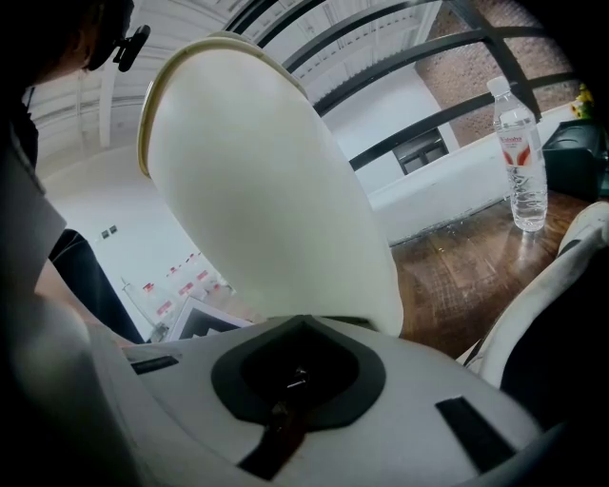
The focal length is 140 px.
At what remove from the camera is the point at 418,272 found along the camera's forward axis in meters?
0.21

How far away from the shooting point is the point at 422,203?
0.853ft

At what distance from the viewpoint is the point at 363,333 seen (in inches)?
2.99

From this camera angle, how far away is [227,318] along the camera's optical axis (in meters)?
0.09

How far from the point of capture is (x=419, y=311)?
15.6 centimetres

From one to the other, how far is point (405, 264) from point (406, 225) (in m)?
0.11

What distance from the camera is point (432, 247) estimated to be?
230mm

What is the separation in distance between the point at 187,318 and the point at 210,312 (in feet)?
0.06

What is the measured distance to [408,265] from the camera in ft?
0.79

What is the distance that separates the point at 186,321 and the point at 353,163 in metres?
0.47

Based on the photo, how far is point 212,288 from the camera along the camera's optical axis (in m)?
1.86

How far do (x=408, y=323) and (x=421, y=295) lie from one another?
0.165 ft

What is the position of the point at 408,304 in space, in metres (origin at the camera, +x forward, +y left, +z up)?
(0.177, -0.157, -0.094)

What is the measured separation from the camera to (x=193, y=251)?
1887 mm

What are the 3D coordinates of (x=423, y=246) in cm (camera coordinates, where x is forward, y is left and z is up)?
(25.0, -25.1, -1.1)

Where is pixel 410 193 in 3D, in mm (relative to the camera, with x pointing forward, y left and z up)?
(269, -238, 108)

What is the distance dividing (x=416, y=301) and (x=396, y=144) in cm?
37.9
